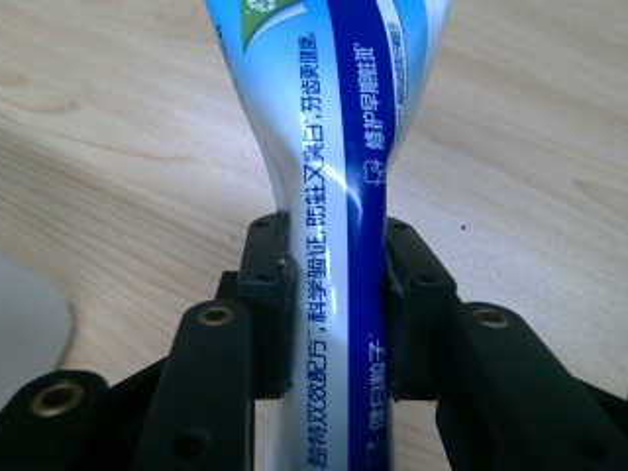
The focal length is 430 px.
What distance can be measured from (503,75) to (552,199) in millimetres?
61

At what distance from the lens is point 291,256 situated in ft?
0.273

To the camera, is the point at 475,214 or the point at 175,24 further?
the point at 175,24

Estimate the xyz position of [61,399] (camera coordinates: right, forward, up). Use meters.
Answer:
(-0.036, 0.059, -0.024)

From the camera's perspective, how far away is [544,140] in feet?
0.622

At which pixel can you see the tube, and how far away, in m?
(338, 177), 0.079 m

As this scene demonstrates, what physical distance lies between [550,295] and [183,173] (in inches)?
6.30

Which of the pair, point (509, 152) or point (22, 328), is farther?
point (509, 152)

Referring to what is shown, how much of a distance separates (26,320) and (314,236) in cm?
14.8

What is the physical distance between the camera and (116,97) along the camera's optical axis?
19.7 cm

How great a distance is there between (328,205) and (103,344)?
0.134 metres

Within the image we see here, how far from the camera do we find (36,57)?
0.665 ft

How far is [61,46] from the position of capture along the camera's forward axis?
8.05 inches

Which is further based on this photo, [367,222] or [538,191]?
[538,191]

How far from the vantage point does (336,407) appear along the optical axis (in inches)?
3.18

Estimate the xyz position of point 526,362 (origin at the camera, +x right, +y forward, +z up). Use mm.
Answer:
(31, 64, -19)

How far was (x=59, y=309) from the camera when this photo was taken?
16.9 cm

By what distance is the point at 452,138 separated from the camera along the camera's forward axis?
0.624 ft
